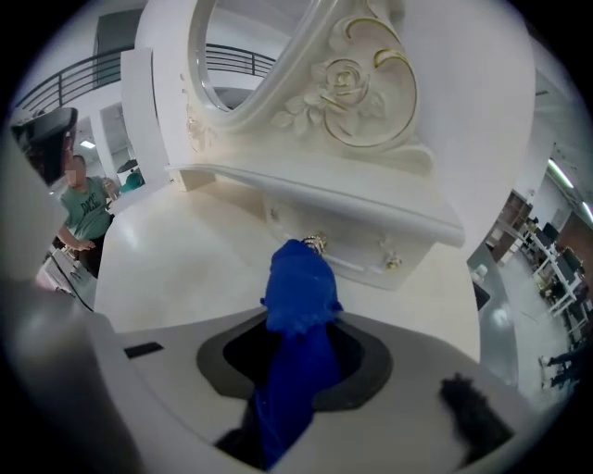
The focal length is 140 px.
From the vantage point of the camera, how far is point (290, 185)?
9.3cm

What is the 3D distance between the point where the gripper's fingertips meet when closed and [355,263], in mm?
66

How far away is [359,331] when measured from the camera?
2.54 inches

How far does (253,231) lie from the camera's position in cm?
20.2

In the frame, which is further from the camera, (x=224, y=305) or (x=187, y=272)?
(x=187, y=272)

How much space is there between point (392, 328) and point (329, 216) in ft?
0.28

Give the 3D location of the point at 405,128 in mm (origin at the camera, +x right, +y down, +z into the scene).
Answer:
(119, -124, 108)

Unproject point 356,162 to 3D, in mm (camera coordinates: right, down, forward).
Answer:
(79, -104, 168)

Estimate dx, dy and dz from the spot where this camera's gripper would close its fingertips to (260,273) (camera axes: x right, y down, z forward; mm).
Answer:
(-34, -15, 41)

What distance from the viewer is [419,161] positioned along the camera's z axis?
0.399 feet

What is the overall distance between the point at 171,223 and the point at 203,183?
227mm

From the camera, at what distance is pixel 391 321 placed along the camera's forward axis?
0.10 metres

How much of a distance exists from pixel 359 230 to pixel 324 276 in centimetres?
4.2

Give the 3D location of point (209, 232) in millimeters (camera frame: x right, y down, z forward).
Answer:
(-143, -10, 204)

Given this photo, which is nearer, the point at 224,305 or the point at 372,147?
the point at 224,305

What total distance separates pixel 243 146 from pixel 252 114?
0.284 ft

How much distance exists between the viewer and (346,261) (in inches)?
4.72

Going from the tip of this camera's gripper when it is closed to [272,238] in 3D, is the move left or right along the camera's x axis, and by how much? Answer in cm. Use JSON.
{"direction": "left", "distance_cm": 2.8}

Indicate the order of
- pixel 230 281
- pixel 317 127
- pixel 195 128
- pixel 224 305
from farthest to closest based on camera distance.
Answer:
pixel 195 128
pixel 317 127
pixel 230 281
pixel 224 305

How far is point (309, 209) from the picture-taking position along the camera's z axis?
11.3cm

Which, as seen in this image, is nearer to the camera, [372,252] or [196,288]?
[372,252]

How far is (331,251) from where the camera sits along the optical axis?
0.399 ft

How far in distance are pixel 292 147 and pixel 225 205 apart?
0.18 metres

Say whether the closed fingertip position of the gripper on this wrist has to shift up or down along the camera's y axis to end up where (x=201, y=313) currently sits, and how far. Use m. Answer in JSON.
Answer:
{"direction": "down", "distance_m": 0.021}

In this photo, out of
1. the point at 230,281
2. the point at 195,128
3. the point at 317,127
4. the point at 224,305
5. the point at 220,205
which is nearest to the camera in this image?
the point at 224,305

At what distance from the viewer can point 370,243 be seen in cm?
9.9

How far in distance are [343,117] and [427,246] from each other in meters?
0.18
